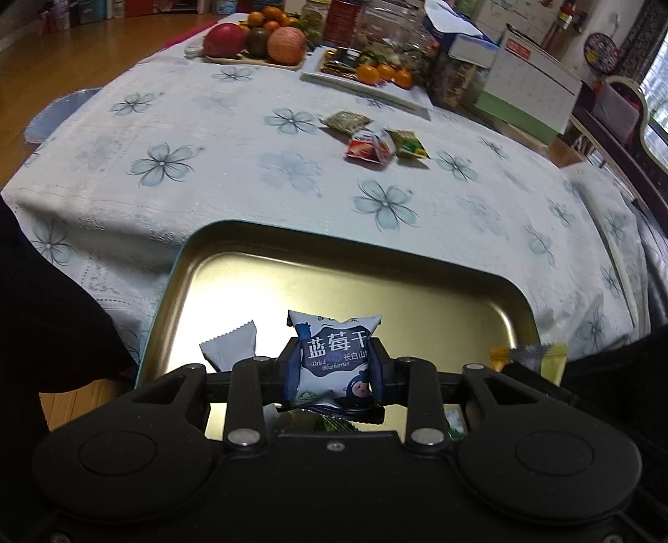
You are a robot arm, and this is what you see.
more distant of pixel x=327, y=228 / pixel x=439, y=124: Pixel x=439, y=124
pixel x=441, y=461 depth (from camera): 5.3 cm
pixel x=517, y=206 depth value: 42.2 cm
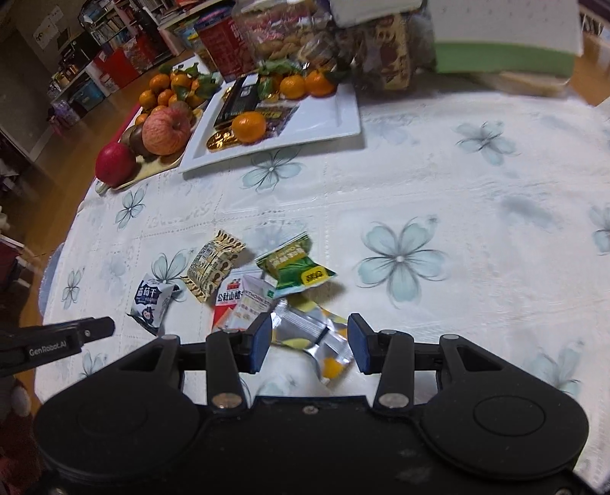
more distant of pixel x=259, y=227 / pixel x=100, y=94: Pixel x=100, y=94
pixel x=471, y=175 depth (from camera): 24.9 cm
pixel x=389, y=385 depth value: 6.2 cm
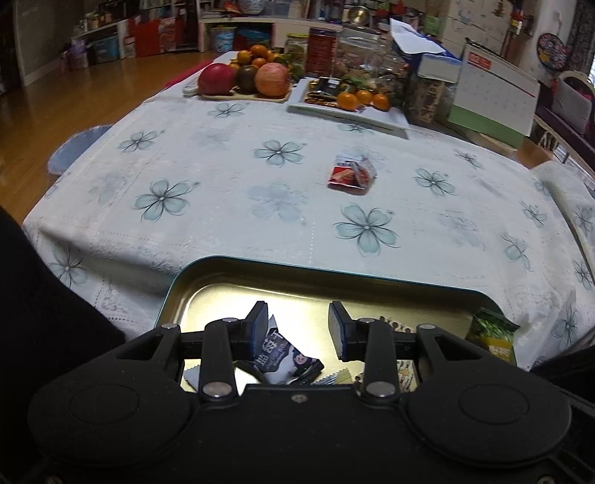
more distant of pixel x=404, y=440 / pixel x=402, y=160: Pixel x=402, y=160
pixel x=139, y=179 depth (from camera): 33.4 cm
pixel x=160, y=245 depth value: 26.9 cm
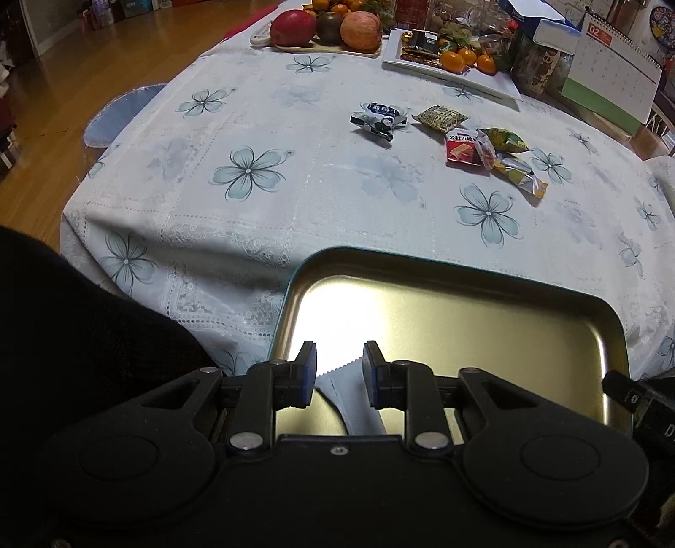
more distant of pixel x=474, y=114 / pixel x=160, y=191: Pixel x=474, y=114
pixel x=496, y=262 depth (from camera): 27.2 cm
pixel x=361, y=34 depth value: 42.3 cm
